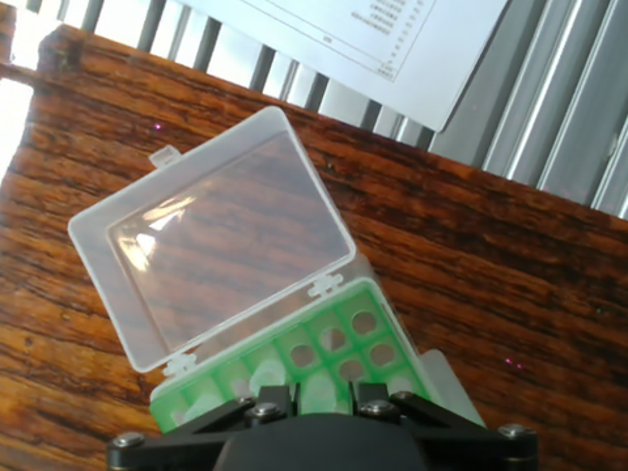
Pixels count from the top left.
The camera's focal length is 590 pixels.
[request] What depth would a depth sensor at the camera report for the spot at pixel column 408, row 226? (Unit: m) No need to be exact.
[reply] It's 0.41 meters away.
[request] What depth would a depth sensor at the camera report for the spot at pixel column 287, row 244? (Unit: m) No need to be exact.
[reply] It's 0.41 meters away.
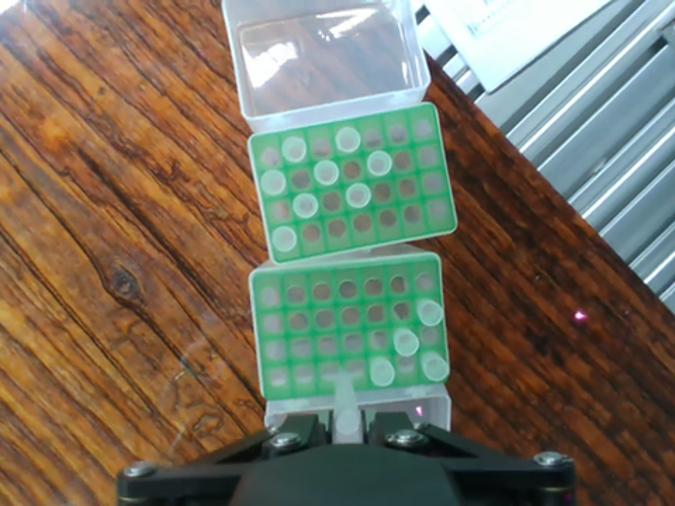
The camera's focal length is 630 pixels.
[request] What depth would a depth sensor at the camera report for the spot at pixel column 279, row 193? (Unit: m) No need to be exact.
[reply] It's 0.40 meters away.
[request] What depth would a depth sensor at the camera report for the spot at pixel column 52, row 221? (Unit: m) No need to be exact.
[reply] It's 0.54 meters away.
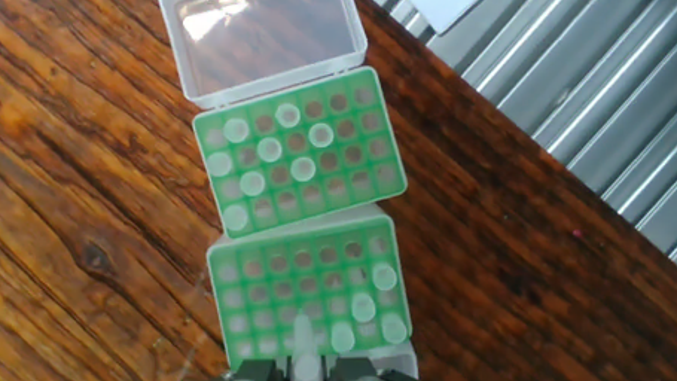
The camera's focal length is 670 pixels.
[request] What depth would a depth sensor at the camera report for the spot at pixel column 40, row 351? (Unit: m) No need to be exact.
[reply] It's 0.58 meters away.
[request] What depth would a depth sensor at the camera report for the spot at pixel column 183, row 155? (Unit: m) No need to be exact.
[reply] It's 0.56 meters away.
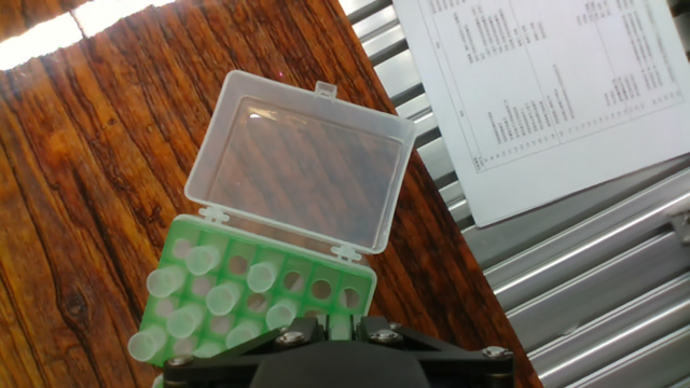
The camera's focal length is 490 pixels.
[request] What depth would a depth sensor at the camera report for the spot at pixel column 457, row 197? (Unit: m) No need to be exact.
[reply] It's 0.41 meters away.
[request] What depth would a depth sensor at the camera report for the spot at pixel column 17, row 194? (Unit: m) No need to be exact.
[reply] It's 0.42 meters away.
